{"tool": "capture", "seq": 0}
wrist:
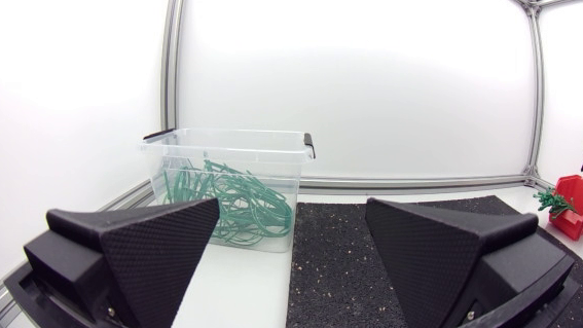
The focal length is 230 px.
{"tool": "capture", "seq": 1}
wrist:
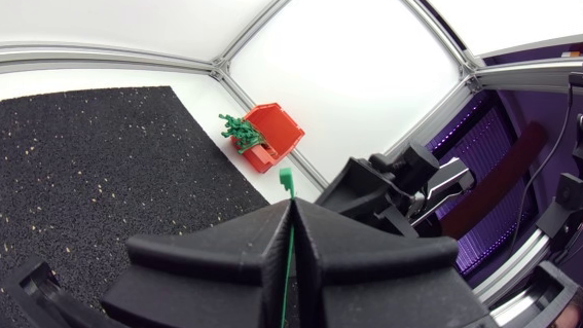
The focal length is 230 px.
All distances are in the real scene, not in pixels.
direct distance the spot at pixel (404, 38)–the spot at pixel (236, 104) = 0.683 m
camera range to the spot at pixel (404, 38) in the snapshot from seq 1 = 0.695 m
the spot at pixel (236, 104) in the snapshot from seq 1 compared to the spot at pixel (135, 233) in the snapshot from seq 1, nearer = The spot at pixel (135, 233) in the snapshot from seq 1
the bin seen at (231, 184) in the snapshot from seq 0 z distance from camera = 0.325 m
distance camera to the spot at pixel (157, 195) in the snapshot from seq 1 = 0.309 m
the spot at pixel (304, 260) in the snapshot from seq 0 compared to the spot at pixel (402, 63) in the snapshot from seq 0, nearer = The spot at pixel (304, 260) in the snapshot from seq 0
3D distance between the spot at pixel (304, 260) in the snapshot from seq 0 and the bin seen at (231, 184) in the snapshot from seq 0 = 0.157 m
